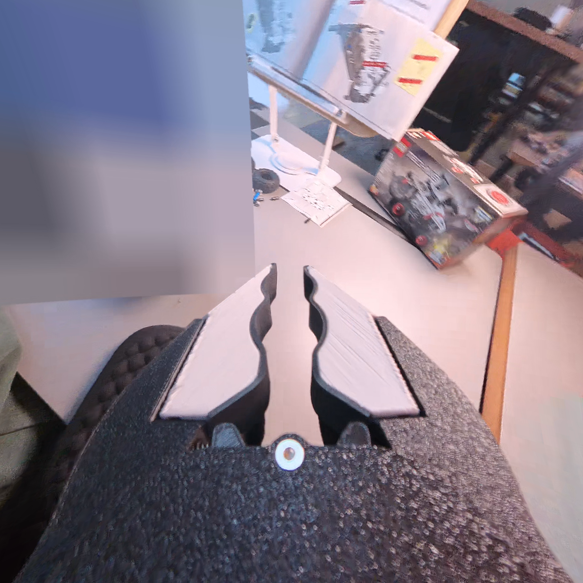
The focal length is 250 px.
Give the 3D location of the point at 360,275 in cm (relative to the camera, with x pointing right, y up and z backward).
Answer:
(12.4, 2.8, -45.1)

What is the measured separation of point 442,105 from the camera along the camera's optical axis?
1743 millimetres

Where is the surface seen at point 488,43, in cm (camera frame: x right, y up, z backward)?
(98.1, 123.1, -125.8)

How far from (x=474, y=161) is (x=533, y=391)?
73.70 inches

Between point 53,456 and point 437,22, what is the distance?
66.4cm

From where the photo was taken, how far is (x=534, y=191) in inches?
20.27

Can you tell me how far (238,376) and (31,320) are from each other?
341mm

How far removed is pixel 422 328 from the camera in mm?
417

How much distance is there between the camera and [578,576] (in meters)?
0.240

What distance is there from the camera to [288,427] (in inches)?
11.10

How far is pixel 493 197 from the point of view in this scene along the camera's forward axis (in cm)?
43.4

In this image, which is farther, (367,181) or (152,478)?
(367,181)

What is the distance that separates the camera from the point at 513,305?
0.456 m

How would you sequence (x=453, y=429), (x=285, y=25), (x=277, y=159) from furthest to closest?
1. (x=277, y=159)
2. (x=285, y=25)
3. (x=453, y=429)

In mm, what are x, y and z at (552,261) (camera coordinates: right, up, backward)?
(615, 69, -587)

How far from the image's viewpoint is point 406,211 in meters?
0.539

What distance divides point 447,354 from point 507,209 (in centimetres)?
26.6

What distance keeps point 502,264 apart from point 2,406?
0.860 metres

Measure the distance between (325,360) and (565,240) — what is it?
224.5 centimetres

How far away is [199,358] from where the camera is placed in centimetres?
7.8

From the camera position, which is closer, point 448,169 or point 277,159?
point 448,169

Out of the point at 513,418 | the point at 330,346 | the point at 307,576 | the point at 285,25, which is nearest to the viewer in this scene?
the point at 307,576

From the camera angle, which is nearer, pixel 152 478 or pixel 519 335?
pixel 152 478
